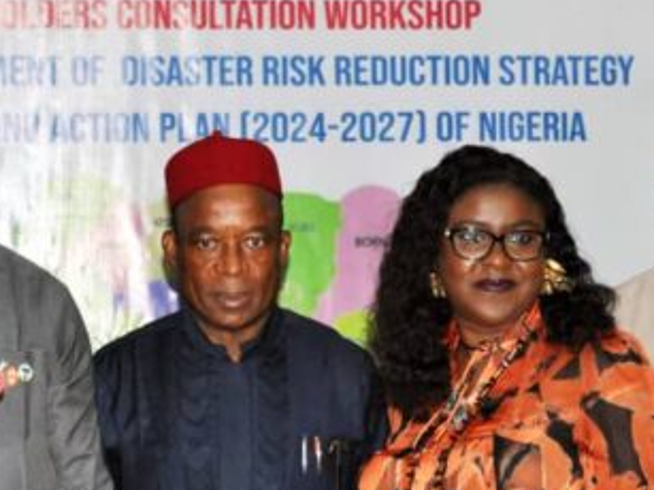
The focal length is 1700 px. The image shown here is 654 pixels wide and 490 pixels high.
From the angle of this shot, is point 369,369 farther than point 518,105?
No

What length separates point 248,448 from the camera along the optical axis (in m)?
3.50

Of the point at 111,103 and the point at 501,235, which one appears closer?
the point at 501,235

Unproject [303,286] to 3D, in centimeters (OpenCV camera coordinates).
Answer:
(-7, 12, 498)

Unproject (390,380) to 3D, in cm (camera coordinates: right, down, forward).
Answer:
(13, 27, 339)

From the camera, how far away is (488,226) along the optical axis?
3230 millimetres

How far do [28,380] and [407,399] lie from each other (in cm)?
79

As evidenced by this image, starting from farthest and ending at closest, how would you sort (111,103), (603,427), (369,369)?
1. (111,103)
2. (369,369)
3. (603,427)

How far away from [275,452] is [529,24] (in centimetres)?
198

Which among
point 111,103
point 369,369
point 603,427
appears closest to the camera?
point 603,427

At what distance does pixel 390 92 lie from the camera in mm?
4941

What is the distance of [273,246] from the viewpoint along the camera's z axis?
3.53m

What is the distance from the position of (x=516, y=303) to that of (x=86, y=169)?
1.95m

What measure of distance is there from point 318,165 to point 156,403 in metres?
1.50

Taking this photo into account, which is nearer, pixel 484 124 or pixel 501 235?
pixel 501 235

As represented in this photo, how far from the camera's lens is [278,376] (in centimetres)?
357

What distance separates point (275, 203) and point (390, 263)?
11.8 inches

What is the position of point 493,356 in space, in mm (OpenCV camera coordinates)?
(307, 208, 3213)

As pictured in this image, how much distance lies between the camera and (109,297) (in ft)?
16.0

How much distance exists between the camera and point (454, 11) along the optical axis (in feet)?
16.4

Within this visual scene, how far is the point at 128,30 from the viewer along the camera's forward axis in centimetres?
481

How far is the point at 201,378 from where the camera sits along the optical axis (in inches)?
140

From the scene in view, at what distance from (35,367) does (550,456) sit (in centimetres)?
111
